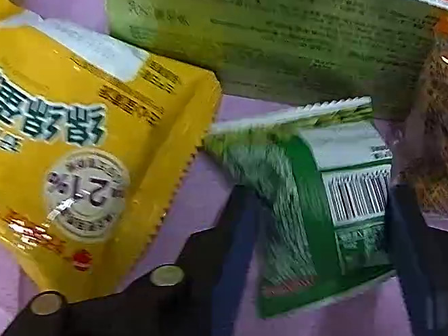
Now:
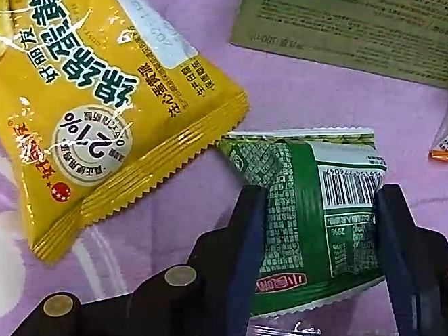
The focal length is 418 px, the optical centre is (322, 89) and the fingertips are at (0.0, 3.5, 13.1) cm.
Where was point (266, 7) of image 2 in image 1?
[135, 34]
